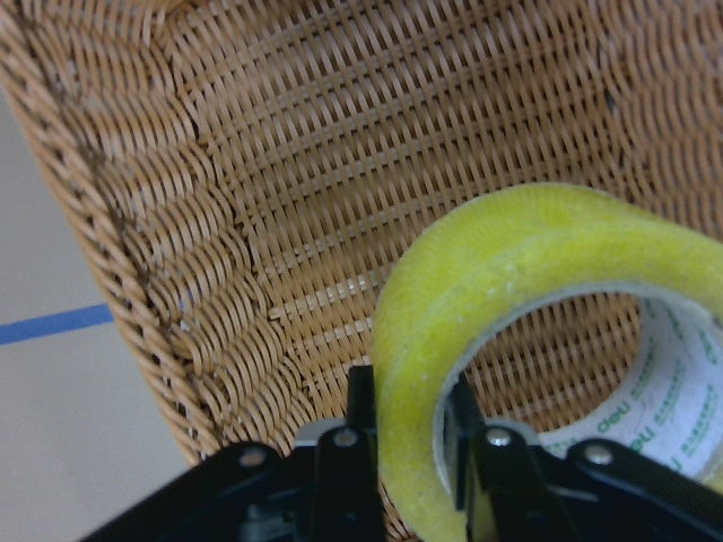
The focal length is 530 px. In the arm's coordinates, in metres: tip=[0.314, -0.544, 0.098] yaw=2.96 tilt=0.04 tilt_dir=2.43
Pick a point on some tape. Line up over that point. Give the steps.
Tape: pixel (521, 248)
Spot straight below the gripper: (408, 397)
Gap right in the image ≈ 0.025 m
Gap up in the image ≈ 0.049 m
Image right, in the arm's axes = (cos(yaw), sin(yaw)) = (cos(2.96), sin(2.96)) = (-0.984, 0.181)
Image up, in the arm's axes = (-sin(yaw), cos(yaw)) = (-0.181, -0.984)
Move = gap right × image right + gap up × image up = 0.025 × (-0.984, 0.181) + 0.049 × (-0.181, -0.984) = (-0.033, -0.044) m
New position = tip + move = (0.314, -0.544) + (-0.033, -0.044) = (0.281, -0.588) m
Length of the move = √((-0.033)² + (-0.044)²) = 0.055 m
Lined up before moving (within 0.02 m)? 0.055 ≥ 0.02, so no
